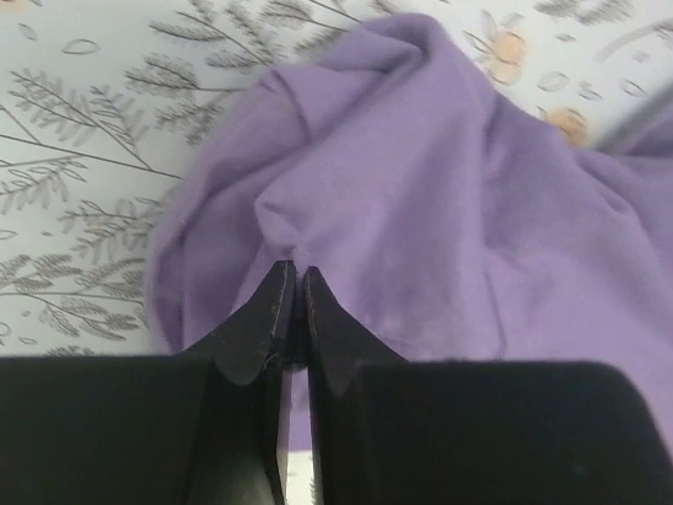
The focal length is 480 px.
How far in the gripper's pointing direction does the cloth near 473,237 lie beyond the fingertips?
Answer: 0.5 inches
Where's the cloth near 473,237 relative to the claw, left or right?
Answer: right
